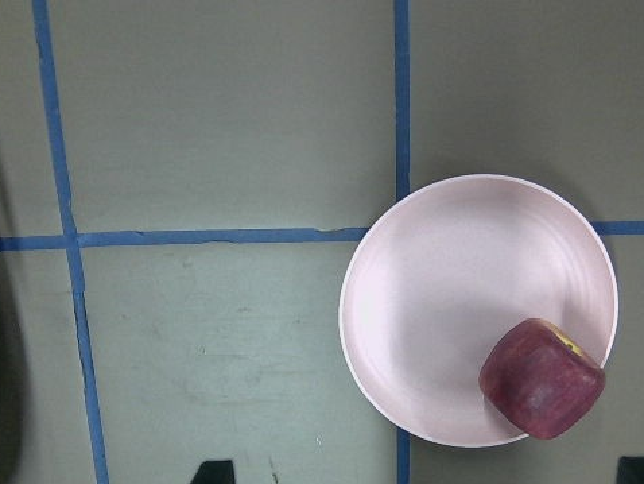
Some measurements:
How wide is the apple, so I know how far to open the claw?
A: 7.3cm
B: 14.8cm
A
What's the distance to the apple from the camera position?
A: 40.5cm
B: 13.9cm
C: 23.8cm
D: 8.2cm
A
